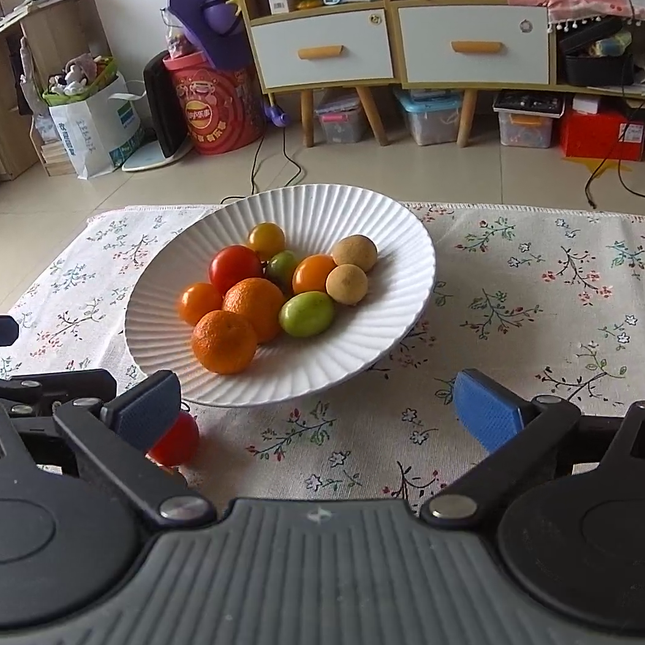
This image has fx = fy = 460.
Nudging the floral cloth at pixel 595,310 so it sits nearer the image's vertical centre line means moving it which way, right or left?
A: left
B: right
A
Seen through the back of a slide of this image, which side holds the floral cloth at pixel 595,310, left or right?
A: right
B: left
B
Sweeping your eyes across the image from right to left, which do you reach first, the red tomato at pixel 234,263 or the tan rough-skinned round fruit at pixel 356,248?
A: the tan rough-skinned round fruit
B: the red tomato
A
